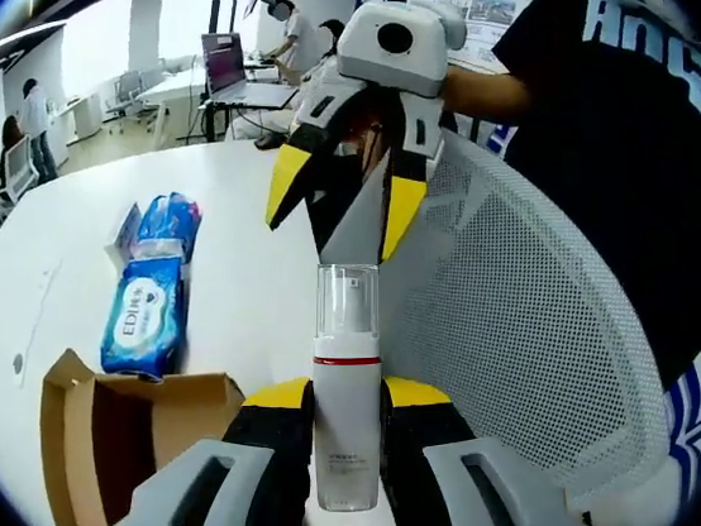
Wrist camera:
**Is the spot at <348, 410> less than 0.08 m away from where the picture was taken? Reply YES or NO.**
NO

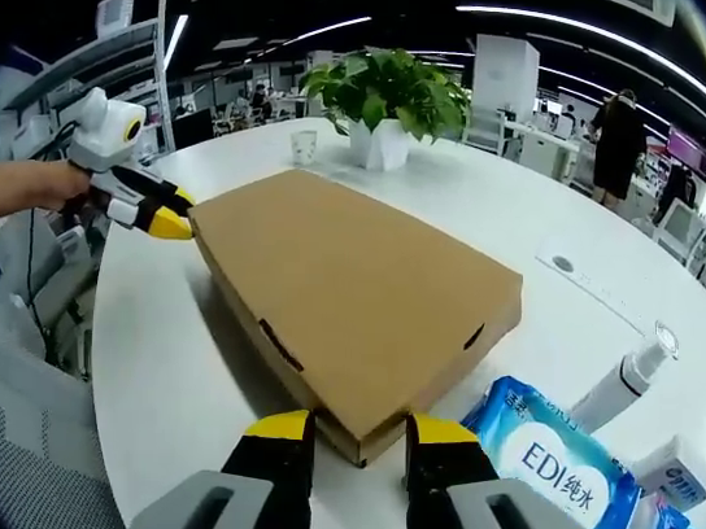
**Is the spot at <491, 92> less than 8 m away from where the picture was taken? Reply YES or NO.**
YES

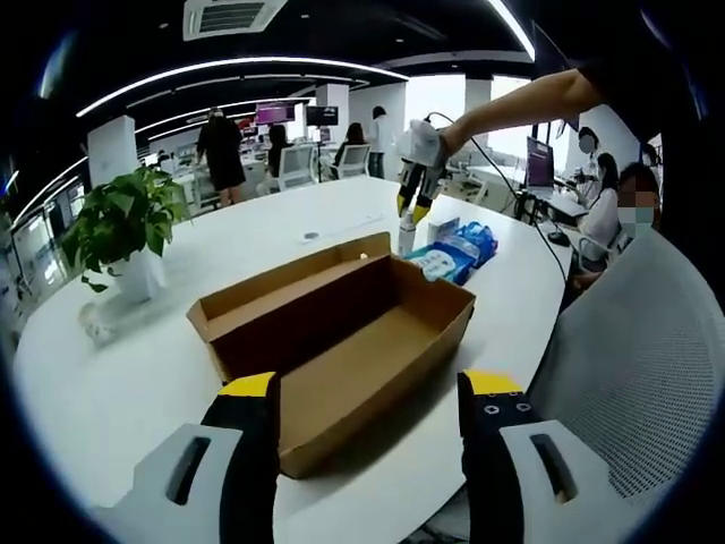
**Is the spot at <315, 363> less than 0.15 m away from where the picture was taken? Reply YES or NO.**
NO

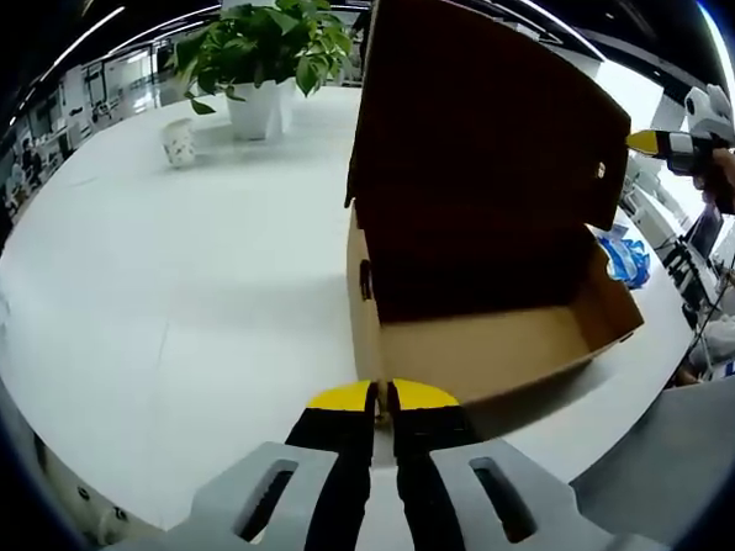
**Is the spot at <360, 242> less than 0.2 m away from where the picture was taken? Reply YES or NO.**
YES

